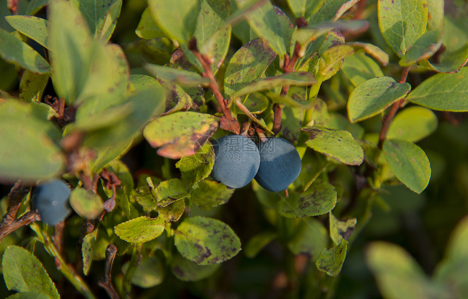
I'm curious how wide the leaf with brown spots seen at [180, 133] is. 0.8 cm.
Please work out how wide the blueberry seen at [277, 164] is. 0.8 cm.
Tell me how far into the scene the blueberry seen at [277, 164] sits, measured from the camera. 11.0 cm.
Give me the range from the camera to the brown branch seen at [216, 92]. 9.9 cm.
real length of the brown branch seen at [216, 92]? 1.9 cm.
